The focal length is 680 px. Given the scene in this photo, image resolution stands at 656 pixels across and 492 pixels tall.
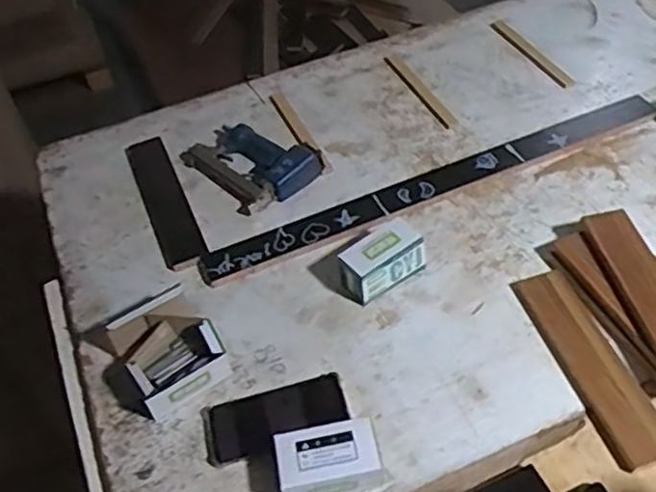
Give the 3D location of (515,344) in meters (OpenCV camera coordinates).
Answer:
(0.237, 0.125, 0.864)

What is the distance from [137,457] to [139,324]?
0.530 feet

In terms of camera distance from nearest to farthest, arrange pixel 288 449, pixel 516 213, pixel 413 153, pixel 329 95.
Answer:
pixel 288 449 < pixel 516 213 < pixel 413 153 < pixel 329 95

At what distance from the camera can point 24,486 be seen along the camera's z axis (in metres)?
1.477

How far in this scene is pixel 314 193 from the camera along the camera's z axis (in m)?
1.053

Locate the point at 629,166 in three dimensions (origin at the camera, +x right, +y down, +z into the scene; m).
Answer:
(0.467, -0.123, 1.057)

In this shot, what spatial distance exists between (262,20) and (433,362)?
202.2cm

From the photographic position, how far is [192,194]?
108.3 cm

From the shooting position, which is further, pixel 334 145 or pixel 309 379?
pixel 334 145

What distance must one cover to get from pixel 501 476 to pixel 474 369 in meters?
0.138

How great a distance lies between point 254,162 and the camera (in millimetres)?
1115

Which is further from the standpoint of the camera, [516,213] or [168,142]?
[168,142]

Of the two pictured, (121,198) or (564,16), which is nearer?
(121,198)

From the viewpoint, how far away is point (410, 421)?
0.806 m

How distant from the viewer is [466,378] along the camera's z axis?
0.843 m

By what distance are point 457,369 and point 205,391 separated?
312 millimetres

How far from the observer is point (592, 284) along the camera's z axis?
0.889 meters

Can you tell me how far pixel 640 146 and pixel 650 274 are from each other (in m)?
0.297

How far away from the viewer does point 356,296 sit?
0.923 m

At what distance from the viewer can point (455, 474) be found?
2.507 ft

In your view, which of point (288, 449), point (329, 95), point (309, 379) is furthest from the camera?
point (329, 95)

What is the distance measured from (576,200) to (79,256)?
74.8 cm

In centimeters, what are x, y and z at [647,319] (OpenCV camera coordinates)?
(38.5, 8.9, 82.4)
